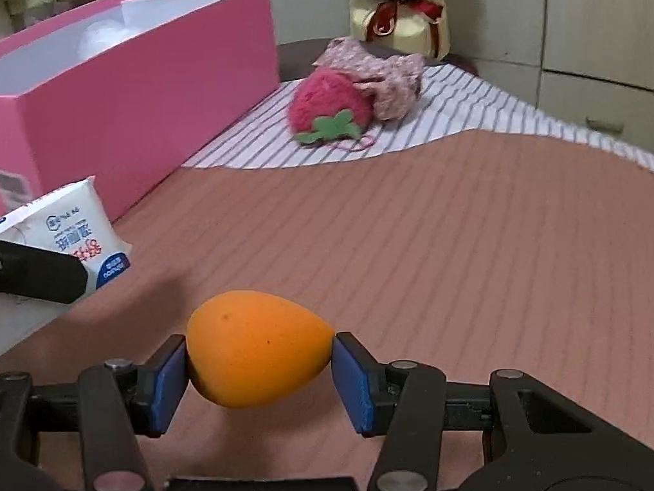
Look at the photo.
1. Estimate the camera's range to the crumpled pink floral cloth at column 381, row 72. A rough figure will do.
Approximately 33 cm.
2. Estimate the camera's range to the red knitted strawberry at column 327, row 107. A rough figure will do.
Approximately 34 cm.
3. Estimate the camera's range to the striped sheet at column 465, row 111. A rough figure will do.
Approximately 39 cm.
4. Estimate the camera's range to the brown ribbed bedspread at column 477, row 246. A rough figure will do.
Approximately 26 cm.
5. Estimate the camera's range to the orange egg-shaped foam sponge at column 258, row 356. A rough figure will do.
Approximately 13 cm.
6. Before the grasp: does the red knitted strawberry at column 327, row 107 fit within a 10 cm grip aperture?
yes
